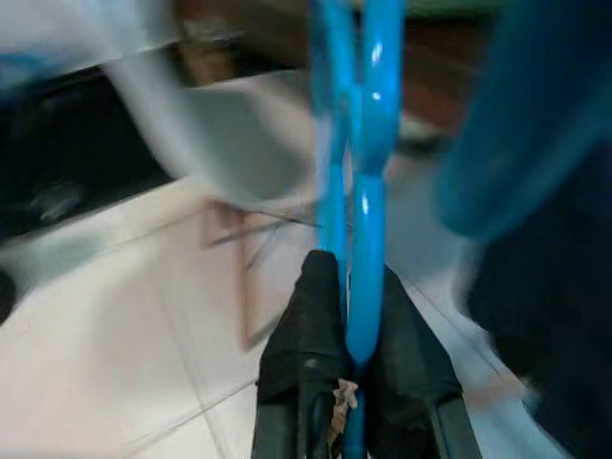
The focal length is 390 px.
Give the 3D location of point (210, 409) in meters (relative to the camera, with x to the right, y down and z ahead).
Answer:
(-0.205, 0.401, 0.829)

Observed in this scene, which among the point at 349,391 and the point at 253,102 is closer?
the point at 349,391

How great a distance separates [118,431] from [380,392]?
965 millimetres

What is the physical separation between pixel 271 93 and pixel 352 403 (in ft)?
2.811

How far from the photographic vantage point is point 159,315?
1000 millimetres

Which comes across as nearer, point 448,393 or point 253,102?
point 448,393

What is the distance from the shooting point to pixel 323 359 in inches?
2.50

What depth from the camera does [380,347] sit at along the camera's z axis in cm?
6.6

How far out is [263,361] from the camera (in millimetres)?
68

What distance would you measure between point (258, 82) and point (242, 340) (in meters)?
0.599

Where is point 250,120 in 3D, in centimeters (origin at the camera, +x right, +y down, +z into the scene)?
(-11.6, -21.1, 80.3)

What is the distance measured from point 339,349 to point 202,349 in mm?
933

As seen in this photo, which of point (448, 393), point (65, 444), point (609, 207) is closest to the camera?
point (448, 393)

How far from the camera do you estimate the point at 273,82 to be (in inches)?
34.35

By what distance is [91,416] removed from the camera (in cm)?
84.6

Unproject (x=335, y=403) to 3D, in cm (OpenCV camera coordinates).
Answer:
(0.5, 2.9, 6.2)

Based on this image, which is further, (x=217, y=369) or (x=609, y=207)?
(x=217, y=369)

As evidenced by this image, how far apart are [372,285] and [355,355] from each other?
13mm

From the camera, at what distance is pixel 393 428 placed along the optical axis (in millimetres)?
61

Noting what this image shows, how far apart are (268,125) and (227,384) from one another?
1.865ft

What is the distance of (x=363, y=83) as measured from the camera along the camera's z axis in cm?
6.4

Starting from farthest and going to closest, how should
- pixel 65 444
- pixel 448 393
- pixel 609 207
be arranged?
pixel 65 444, pixel 609 207, pixel 448 393

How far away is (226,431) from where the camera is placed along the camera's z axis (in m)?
0.792
